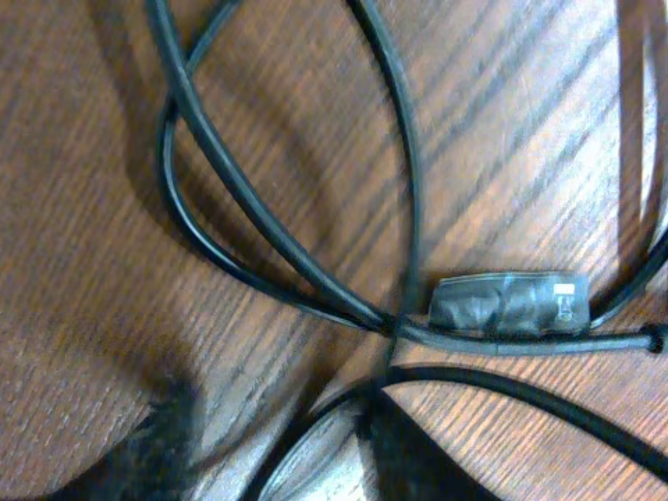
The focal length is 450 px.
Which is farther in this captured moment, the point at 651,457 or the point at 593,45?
the point at 651,457

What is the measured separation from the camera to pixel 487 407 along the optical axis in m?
0.109

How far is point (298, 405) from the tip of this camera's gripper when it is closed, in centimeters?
0.6

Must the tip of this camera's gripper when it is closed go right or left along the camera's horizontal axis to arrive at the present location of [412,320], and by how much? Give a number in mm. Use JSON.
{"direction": "right", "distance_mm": 27}

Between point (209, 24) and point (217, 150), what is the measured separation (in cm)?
2.2

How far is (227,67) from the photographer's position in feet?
0.265

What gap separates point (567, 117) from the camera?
0.094 m

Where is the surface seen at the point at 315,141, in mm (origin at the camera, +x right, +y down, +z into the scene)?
(-4, -21, 87)

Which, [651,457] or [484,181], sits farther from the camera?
[651,457]

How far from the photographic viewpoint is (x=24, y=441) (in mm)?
91

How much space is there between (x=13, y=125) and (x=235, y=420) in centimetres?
7.4

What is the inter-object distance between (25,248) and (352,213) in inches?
2.54

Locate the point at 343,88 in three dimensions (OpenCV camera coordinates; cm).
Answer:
(0.1, -3.0, 8.5)

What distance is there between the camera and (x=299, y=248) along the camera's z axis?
8.9 cm

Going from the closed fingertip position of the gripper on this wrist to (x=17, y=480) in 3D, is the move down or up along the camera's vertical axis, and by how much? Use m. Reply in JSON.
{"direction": "down", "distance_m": 0.017}

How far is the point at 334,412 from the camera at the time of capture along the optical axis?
10.2 cm

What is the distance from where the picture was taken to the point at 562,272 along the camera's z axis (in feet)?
0.339

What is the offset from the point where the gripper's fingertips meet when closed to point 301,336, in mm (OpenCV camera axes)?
(3, -16, 2)

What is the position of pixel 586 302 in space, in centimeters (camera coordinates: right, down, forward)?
(5.5, 1.1, 10.3)

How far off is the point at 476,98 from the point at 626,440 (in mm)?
91

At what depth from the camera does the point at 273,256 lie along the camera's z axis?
0.298ft

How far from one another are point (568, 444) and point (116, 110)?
0.127m

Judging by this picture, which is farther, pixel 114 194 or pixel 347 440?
pixel 347 440

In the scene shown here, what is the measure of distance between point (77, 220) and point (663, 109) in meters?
0.119

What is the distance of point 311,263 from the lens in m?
0.090
